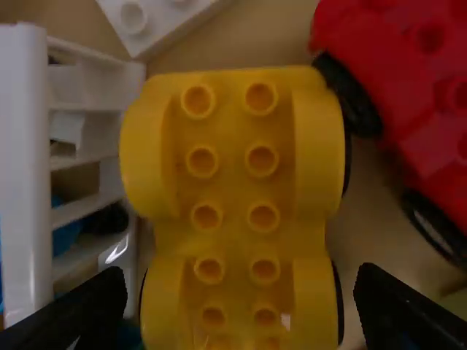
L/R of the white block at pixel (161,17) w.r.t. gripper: Left
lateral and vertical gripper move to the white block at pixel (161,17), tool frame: Left by 1.0in and up by 3.1in
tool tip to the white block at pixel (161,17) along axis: 1.4in
